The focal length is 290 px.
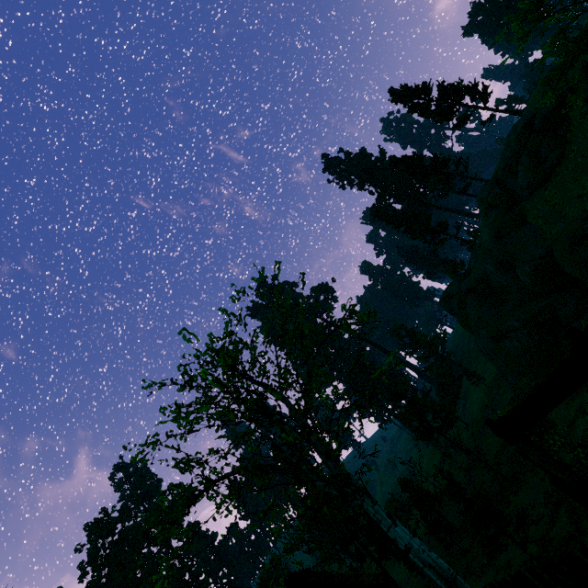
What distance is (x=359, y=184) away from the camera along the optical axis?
63.2m

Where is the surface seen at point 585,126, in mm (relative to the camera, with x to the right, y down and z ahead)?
(22913, -13171, 23094)

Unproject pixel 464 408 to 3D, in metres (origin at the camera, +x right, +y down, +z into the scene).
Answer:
(29.38, 19.72, 50.69)

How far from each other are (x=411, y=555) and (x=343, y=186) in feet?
229

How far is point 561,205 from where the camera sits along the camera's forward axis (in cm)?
2606

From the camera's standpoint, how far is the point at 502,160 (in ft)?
101

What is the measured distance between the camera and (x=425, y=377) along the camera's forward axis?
218 ft

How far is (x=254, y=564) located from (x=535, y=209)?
95442 mm

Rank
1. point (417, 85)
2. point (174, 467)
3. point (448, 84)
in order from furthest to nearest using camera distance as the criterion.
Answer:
point (417, 85) → point (448, 84) → point (174, 467)

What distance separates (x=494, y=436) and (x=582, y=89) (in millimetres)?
31464

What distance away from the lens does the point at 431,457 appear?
202 feet

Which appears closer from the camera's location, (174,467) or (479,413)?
(174,467)

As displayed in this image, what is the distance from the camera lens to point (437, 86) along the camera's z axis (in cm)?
3541

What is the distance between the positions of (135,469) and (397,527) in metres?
84.3

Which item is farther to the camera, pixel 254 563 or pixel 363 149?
pixel 254 563

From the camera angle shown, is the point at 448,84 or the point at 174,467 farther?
the point at 448,84

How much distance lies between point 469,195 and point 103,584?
323 ft

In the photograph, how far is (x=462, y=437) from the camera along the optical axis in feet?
166

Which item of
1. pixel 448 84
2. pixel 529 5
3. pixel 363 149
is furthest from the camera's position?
pixel 363 149

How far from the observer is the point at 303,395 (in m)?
10.8

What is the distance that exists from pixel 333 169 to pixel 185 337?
69.9 m

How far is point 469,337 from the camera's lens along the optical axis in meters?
61.4

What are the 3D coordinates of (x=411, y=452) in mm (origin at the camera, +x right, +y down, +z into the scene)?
(31676, 42855, 79500)
